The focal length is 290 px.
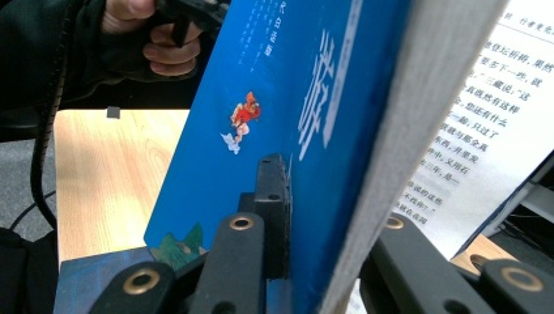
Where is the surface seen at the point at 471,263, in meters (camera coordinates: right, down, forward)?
(0.294, 0.161, 0.426)

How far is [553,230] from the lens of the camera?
1.664m

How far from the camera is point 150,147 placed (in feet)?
1.514

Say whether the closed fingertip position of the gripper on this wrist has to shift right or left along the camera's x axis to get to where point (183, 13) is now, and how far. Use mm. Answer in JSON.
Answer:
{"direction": "left", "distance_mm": 75}

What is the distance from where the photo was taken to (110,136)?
0.457 metres

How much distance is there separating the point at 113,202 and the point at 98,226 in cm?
4.2

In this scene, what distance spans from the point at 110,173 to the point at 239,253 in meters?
0.396

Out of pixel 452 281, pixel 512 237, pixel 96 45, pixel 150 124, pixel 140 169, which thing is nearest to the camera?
pixel 452 281

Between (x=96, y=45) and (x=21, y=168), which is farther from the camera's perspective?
(x=21, y=168)

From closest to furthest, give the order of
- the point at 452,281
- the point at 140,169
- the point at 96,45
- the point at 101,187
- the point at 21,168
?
the point at 452,281 < the point at 96,45 < the point at 101,187 < the point at 140,169 < the point at 21,168

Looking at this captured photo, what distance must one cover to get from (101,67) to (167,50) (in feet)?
0.233

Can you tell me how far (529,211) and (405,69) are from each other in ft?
7.625

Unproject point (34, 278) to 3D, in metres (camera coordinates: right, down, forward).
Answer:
(-0.255, 0.128, 0.298)

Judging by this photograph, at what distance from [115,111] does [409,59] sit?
58.3 cm

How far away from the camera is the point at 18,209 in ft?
3.356

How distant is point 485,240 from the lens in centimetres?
49.1

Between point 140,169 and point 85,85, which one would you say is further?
point 140,169

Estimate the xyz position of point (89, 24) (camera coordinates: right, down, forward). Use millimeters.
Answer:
(-164, -117, 248)

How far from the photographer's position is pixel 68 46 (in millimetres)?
261

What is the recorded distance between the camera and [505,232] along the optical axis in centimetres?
177.3

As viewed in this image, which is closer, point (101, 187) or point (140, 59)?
point (140, 59)

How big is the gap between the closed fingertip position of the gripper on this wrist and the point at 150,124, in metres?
0.478

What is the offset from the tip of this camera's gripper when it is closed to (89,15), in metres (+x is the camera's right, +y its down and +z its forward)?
(-0.171, -0.130, 0.132)

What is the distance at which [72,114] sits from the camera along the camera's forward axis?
0.481m

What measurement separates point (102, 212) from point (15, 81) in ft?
0.520

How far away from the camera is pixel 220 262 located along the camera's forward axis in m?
0.054

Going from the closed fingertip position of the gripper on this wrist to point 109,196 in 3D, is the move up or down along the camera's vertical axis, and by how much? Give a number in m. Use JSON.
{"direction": "down", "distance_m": 0.043}
